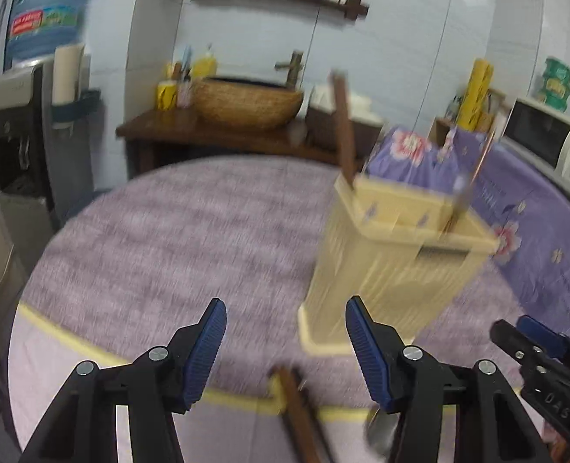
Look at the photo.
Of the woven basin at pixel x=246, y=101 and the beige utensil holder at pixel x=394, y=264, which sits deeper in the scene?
The woven basin

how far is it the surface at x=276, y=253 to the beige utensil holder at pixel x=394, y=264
20.2 cm

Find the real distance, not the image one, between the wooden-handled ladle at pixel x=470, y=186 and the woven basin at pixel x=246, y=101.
65.3 cm

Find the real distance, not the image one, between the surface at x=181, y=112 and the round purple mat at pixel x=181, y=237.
74.3 cm

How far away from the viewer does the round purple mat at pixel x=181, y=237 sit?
33.6 cm

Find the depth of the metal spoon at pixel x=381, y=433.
16.5 cm

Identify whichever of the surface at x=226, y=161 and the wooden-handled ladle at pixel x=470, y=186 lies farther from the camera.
The surface at x=226, y=161

